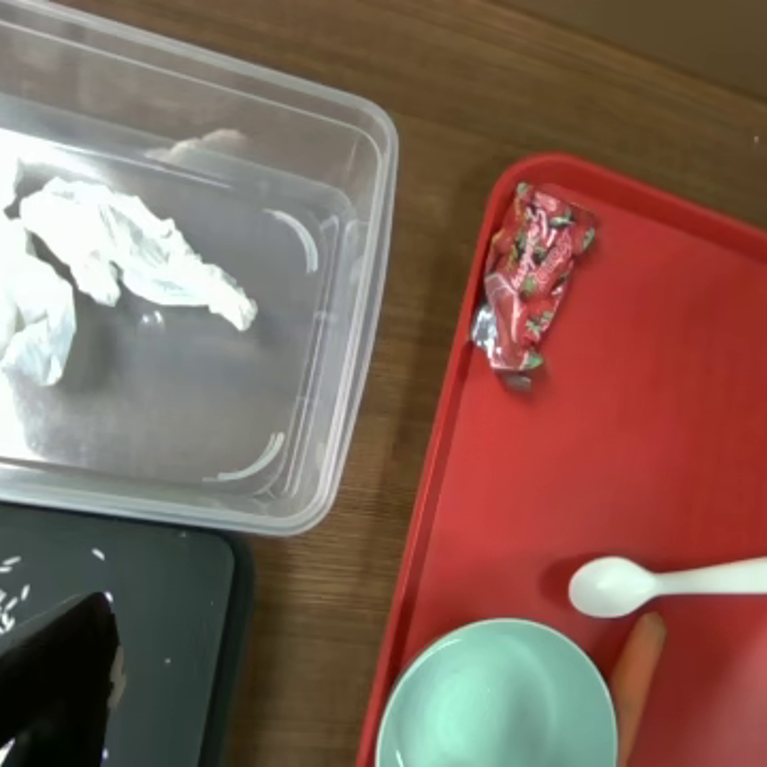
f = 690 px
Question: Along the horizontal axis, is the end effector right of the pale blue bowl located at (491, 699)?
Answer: no

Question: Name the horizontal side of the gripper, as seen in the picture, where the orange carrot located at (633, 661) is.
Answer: right

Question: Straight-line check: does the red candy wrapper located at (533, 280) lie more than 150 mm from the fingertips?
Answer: yes

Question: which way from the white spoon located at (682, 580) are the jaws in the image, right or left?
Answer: left

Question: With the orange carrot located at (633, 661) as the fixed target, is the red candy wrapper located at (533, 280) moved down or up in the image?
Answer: down

